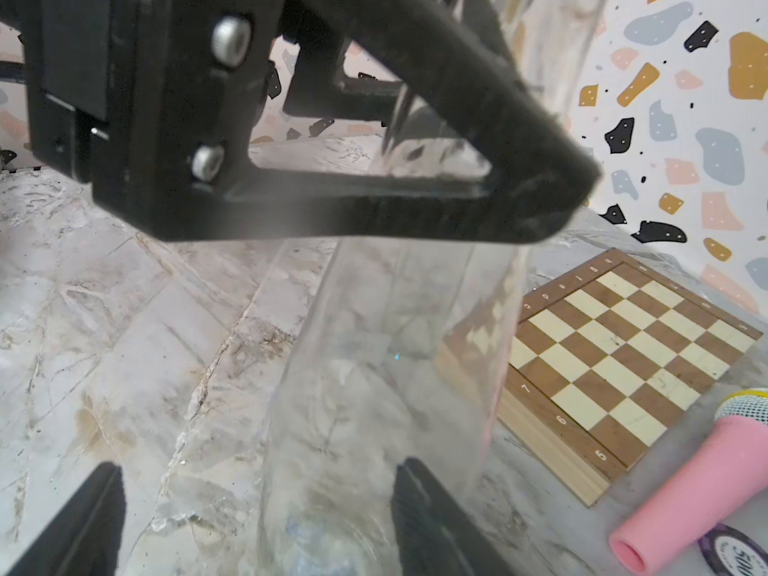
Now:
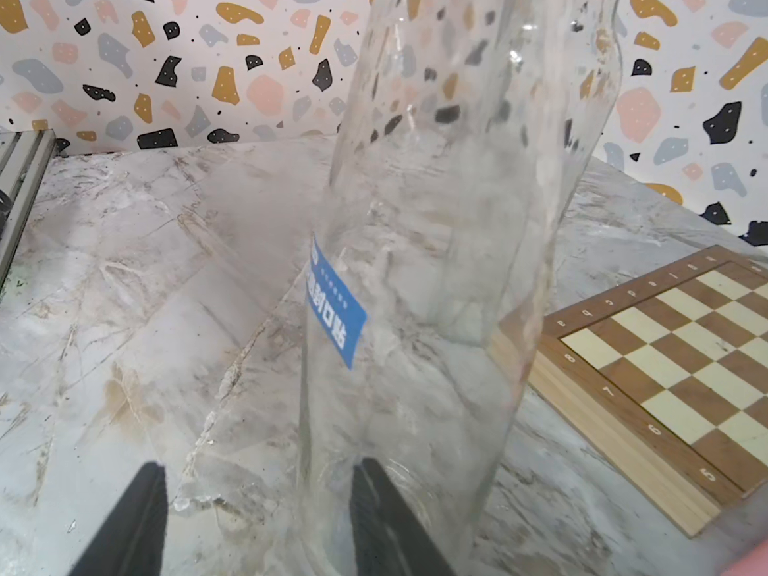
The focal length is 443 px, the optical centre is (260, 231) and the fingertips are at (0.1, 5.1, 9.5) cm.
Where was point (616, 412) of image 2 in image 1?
[532, 406]
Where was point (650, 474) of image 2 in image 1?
[557, 458]
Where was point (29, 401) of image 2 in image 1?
[0, 436]
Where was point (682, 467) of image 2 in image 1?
[581, 451]
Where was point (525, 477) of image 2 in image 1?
[460, 471]
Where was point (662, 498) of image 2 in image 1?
[567, 476]
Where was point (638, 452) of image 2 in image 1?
[548, 440]
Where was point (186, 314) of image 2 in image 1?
[151, 336]
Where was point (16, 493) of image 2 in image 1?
out of view
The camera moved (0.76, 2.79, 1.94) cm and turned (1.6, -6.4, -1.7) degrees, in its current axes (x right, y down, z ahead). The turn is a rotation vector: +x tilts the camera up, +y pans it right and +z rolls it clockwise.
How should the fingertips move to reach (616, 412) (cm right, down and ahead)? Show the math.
In image 1: (532, 406)
Lens distortion: small
With the camera's turn undone = (532, 406) rotated by (-1.6, 6.4, 1.7) degrees = (603, 445)
Parallax in y = 445 - 412 = 33 px
Pixels from centre = 445 - 231 = 214 px
Depth = (focal length * move down - pixels from centre * move ahead) / parallax = (443 * 2.79 - 214 * 1.94) / 33 = (1235.97 - 415.16) / 33 = 820.81 / 33 = 24.9 cm
Right of the camera: about 20.1 cm
Down from the camera: about 9.6 cm
From the fingertips = (right, down, depth) - fingertips = (20.1, 9.6, 24.9) - (0.1, 5.1, 9.5) = (20.0, 4.5, 15.4) cm
If I closed now, would that point be between the fingertips? no
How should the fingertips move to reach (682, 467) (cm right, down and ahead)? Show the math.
In image 1: (581, 451)
Lens distortion: small
With the camera's turn undone = (581, 451) rotated by (-1.6, 6.4, 1.7) degrees = (662, 500)
Parallax in y = 500 - 467 = 33 px
Pixels from centre = 500 - 231 = 269 px
Depth = (focal length * move down - pixels from centre * move ahead) / parallax = (443 * 2.79 - 269 * 1.94) / 33 = (1235.97 - 521.86) / 33 = 714.11 / 33 = 21.6 cm
Right of the camera: about 20.7 cm
Down from the camera: about 10.8 cm
From the fingertips = (right, down, depth) - fingertips = (20.7, 10.8, 21.6) - (0.1, 5.1, 9.5) = (20.6, 5.7, 12.1) cm
If I closed now, would that point be between the fingertips? no
